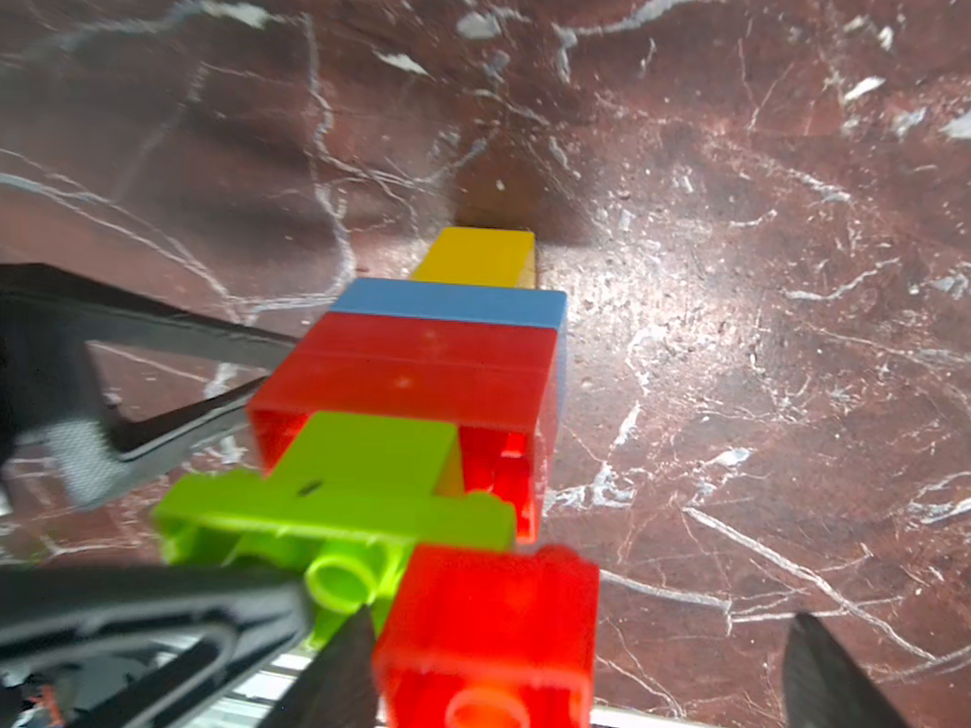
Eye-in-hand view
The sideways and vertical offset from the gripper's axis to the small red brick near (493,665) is 0.5 in left and 0.0 in down.
